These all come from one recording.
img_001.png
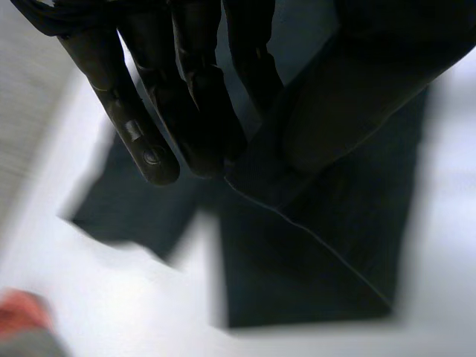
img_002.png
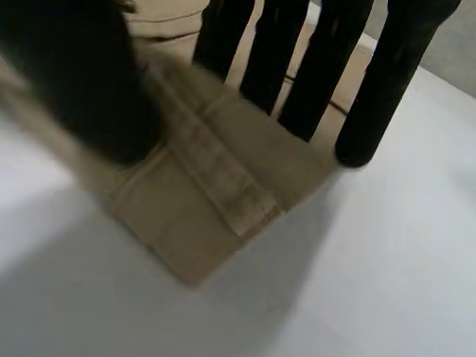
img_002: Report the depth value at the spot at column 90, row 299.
about 10.5cm
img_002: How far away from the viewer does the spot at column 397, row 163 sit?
about 25.1cm
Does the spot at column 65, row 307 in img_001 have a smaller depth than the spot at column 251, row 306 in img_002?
nope
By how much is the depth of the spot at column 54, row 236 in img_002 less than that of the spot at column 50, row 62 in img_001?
60.5cm
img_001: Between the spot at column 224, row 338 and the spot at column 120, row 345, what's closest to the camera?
the spot at column 224, row 338
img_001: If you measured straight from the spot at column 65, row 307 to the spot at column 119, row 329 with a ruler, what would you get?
about 12.0cm
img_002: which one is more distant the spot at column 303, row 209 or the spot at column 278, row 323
the spot at column 303, row 209
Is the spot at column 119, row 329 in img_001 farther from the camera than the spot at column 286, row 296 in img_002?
yep
